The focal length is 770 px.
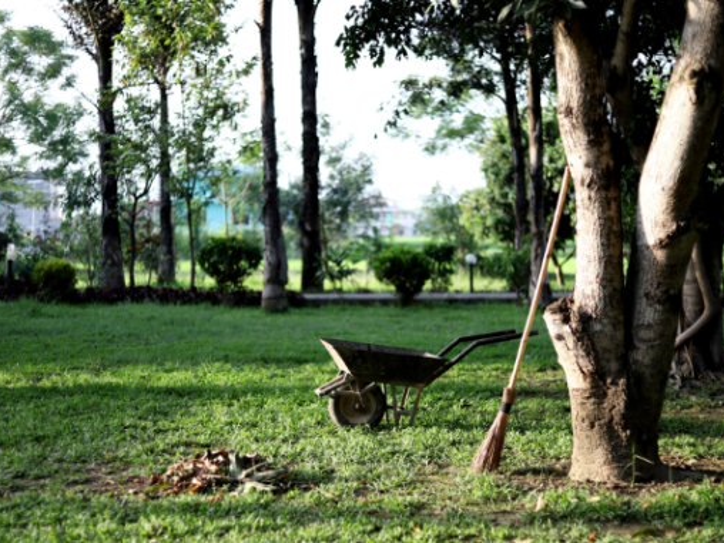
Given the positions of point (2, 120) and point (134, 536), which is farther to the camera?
point (2, 120)

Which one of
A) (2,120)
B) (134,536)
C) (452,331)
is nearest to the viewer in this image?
(134,536)

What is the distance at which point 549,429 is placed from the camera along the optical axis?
550 centimetres

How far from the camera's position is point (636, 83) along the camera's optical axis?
7.85 metres

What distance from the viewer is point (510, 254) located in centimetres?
1454

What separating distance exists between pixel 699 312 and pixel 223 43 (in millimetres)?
10327

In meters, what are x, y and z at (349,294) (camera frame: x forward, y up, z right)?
(15.29, -0.45, -0.24)

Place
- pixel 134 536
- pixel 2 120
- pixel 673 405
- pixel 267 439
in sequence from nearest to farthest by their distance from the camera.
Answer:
pixel 134 536, pixel 267 439, pixel 673 405, pixel 2 120

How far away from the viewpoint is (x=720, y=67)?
390 centimetres

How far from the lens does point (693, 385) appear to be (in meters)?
7.06

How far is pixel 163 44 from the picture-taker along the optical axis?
561 inches

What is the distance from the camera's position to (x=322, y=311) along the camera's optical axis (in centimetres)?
1354

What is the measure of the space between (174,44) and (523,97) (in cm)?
760

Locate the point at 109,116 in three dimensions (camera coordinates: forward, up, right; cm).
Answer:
(1617, 323, -526)

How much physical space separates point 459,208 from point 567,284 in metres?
4.80

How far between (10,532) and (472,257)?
42.7 feet

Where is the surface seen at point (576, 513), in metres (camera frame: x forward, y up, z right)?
(3.79, -1.19, 1.06)

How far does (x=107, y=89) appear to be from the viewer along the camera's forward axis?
1594 cm

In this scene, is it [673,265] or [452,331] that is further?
[452,331]

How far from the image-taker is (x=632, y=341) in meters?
4.22

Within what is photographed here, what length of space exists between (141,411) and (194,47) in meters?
10.1

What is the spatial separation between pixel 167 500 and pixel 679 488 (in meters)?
2.73

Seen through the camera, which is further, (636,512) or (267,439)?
(267,439)
